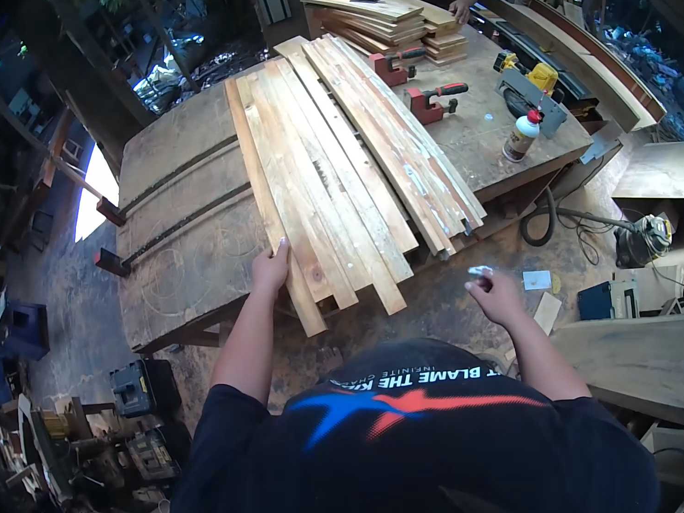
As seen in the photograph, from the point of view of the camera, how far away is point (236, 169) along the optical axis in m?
0.813

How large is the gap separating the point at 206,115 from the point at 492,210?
1.406m

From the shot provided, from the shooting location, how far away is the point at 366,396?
0.267m

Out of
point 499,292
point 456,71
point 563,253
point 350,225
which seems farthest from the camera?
point 563,253

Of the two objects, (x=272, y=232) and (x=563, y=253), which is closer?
(x=272, y=232)

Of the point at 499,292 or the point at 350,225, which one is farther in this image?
the point at 350,225

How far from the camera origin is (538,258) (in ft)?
4.624

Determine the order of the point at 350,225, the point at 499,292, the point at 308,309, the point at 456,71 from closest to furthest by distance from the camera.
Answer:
the point at 499,292 → the point at 308,309 → the point at 350,225 → the point at 456,71

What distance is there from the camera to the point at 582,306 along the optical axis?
1310 millimetres

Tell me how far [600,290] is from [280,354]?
1912 millimetres

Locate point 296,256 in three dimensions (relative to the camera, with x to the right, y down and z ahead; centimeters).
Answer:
(-10.2, 0.0, 62.9)

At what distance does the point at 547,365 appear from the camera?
1.168ft

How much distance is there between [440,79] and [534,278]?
1251mm

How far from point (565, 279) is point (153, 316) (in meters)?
2.105

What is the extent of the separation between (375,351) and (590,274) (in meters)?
1.903

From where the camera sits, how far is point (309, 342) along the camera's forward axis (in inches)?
56.58

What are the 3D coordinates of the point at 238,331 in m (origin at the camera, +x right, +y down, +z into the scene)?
(-0.175, 0.124, 0.441)

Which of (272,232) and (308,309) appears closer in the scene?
(308,309)

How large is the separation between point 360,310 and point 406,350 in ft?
3.518

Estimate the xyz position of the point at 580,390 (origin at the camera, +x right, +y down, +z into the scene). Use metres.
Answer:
(0.383, 0.221, 0.299)

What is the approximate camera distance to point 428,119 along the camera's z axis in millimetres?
744

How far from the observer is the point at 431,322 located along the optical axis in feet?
4.686

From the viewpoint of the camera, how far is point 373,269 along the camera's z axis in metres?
0.594
